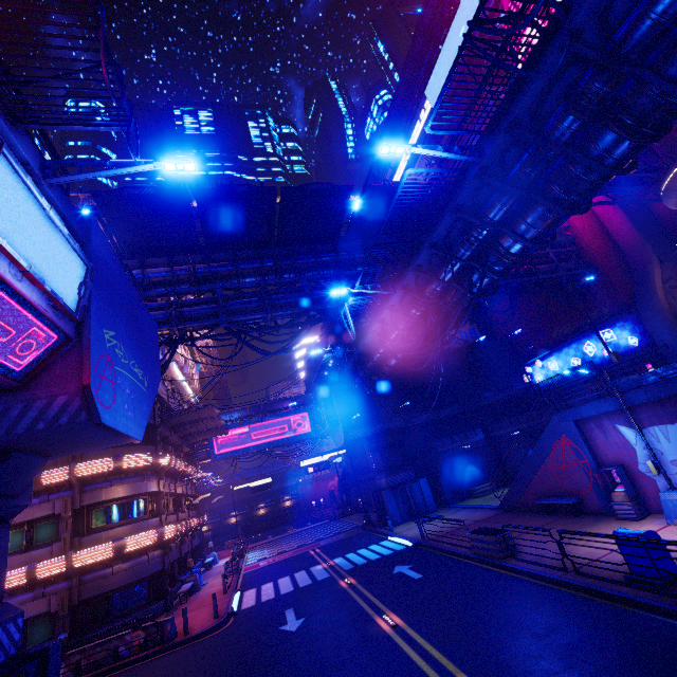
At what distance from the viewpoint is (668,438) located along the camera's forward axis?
12852 mm

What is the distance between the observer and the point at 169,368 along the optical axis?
1141 inches

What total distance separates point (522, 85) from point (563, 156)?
267cm

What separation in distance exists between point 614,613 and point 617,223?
1117 inches

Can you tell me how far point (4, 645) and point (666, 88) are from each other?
66.3 feet

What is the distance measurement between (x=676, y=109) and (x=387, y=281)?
33.9 ft

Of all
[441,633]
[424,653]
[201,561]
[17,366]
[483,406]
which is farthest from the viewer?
[201,561]

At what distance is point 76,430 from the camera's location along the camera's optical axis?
848 centimetres

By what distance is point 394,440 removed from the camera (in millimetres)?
30125

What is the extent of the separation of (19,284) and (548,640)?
13991 mm

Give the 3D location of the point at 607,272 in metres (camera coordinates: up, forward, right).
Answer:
(5.18, 26.55, 21.11)

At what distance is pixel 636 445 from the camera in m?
13.9

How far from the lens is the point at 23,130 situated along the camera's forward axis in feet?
23.4

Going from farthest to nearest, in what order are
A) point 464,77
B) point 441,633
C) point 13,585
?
point 464,77 → point 13,585 → point 441,633

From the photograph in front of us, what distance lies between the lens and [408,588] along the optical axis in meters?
13.9

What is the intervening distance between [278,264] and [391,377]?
11.5 meters

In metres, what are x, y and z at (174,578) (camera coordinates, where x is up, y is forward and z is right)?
(-17.34, 24.50, -11.91)

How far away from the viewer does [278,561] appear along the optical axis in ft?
90.4

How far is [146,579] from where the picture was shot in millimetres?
20688

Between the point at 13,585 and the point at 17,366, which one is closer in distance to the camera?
the point at 17,366

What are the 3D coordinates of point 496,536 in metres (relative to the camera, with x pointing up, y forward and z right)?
(-8.01, 13.67, 6.39)

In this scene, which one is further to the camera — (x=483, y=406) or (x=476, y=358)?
(x=476, y=358)

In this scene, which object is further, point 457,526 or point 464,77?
point 464,77
